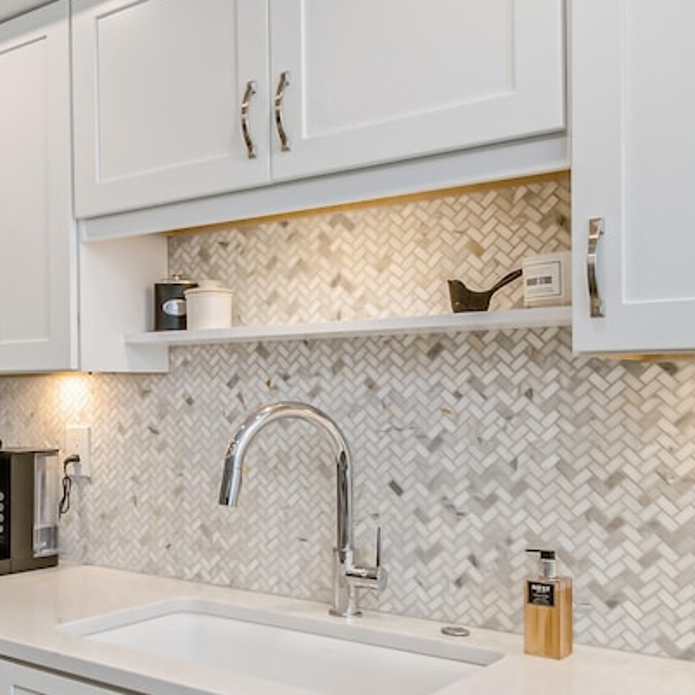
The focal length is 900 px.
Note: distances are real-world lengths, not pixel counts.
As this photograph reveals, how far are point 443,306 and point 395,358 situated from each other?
0.48 feet

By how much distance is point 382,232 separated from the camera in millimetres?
1869

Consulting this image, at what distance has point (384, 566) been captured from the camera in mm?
1797

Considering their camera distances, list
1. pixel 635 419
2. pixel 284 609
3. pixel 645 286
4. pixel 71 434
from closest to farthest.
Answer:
pixel 645 286, pixel 635 419, pixel 284 609, pixel 71 434

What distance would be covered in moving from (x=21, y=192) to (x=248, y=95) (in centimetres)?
75

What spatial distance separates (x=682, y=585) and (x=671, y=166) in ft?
2.23

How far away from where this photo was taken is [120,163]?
77.0 inches

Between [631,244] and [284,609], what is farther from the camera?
[284,609]

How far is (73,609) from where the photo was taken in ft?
6.06

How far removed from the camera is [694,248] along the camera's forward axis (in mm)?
1174

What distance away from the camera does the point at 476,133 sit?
4.65 feet

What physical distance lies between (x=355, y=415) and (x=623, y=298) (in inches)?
30.4

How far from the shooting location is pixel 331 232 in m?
1.96

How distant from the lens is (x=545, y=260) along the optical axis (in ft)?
4.89

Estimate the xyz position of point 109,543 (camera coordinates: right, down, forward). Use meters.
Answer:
(-0.62, 0.51, 2.33)

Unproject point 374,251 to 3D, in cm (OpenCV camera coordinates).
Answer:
(6, -20, 188)

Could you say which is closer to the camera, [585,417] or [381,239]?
[585,417]

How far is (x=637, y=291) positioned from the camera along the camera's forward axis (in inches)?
47.9

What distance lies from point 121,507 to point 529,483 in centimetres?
116

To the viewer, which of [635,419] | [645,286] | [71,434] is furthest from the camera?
[71,434]

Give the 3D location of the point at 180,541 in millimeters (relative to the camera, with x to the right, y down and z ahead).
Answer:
(-404, 472, 2172)

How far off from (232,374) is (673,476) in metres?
1.04

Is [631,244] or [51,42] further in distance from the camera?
[51,42]
